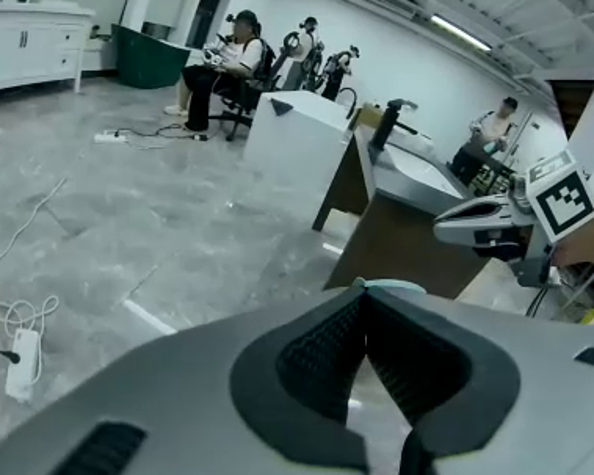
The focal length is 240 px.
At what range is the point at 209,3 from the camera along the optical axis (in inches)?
105.87

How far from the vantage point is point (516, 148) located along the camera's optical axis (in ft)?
11.43

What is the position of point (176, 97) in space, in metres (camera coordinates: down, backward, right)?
(-1.473, -2.376, -1.465)

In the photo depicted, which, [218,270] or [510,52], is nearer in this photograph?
[218,270]

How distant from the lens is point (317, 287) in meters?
1.19

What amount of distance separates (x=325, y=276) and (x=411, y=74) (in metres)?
4.42

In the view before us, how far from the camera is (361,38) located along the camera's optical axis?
3.35 m

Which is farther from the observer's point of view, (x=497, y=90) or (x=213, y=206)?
(x=497, y=90)

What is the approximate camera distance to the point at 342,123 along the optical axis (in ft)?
5.52

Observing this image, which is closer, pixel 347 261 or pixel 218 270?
pixel 347 261

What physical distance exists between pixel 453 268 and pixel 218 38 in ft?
7.70

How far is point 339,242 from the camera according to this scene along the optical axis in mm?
1484

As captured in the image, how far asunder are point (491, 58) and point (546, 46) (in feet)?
4.83

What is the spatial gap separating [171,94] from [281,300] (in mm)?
2689

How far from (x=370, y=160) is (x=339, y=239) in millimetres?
925

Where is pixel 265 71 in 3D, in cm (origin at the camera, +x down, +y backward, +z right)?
(-146.9, -185.0, -36.3)

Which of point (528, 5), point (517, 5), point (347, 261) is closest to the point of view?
point (347, 261)

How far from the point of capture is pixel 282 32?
12.013 ft

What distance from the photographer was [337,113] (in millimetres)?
1910

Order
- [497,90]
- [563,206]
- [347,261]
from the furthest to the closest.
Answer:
1. [497,90]
2. [347,261]
3. [563,206]

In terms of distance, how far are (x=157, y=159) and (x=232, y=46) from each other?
1145 millimetres

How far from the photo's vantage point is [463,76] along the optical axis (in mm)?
3104

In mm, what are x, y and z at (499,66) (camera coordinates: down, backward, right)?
(-3130, -2624, 3766)
